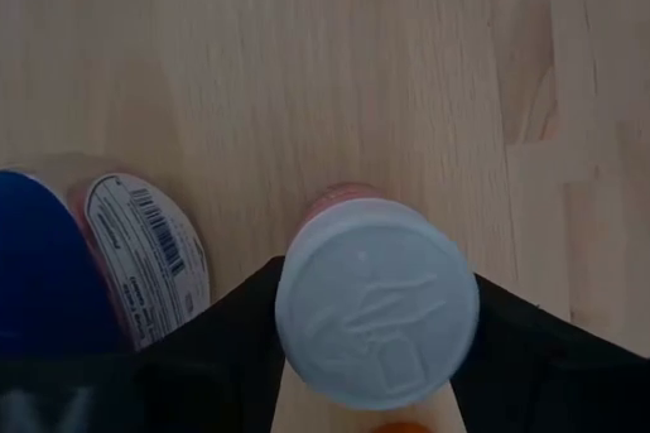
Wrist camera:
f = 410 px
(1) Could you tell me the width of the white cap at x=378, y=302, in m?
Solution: 0.038 metres
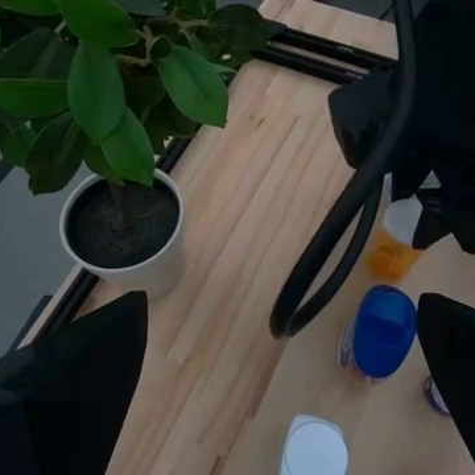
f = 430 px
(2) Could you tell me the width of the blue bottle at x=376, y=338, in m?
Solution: 0.043 metres
